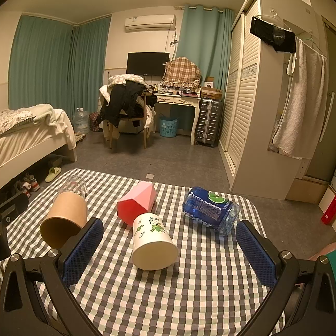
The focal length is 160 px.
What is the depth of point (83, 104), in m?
2.837
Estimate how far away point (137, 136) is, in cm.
241.8
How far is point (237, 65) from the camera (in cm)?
156.0
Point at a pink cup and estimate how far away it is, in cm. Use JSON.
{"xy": [138, 204], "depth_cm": 27.7}
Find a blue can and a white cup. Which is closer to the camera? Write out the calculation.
Blue can: pixel (209, 208), depth ~ 29.2 cm
White cup: pixel (152, 241), depth ~ 19.9 cm
Depths: 19.9 < 29.2
Closer to the camera: white cup
